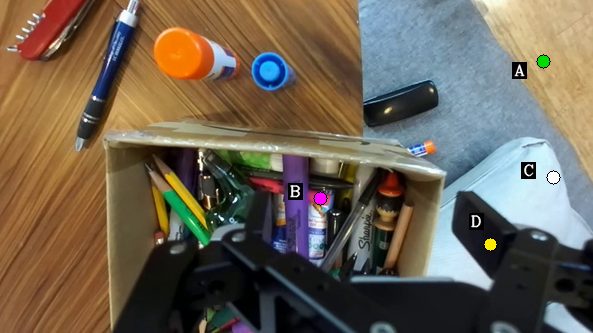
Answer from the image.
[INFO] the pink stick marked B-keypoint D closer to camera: keypoint D
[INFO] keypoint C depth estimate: 62.8 centimetres
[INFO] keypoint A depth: 120.9 centimetres
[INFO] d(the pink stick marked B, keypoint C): 58.7 centimetres
